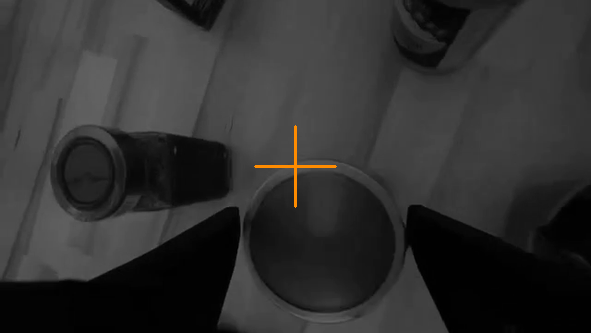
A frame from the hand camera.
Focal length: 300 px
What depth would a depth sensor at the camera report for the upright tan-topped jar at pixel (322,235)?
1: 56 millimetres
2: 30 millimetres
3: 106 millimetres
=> 3
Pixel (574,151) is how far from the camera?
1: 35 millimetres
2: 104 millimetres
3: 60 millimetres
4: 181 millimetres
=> 4
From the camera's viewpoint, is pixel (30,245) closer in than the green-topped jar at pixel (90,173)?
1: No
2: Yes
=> 1
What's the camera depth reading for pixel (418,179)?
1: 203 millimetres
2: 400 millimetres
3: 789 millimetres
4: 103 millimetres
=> 1
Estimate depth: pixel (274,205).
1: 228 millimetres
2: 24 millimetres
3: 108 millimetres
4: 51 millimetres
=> 3
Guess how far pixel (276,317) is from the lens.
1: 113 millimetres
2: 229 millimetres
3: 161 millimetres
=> 2
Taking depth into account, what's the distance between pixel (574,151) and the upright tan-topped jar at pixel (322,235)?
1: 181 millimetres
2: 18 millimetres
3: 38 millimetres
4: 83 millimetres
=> 1
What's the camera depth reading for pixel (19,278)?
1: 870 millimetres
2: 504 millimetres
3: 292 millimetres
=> 3
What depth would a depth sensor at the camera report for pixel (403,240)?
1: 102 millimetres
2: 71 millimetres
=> 1
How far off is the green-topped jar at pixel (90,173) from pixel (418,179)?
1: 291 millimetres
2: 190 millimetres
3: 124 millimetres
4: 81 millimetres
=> 2
